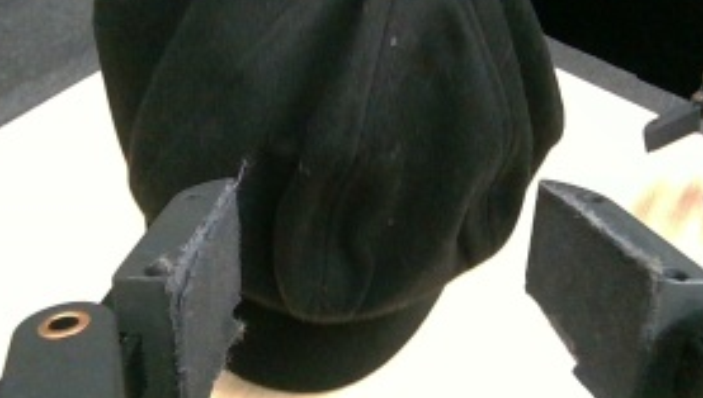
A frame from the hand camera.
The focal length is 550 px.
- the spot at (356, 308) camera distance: 224 mm
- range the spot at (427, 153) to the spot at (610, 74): 1769 mm
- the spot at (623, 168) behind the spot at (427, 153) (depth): 290 mm
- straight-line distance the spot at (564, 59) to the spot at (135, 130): 1823 mm
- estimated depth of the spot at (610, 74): 1736 mm
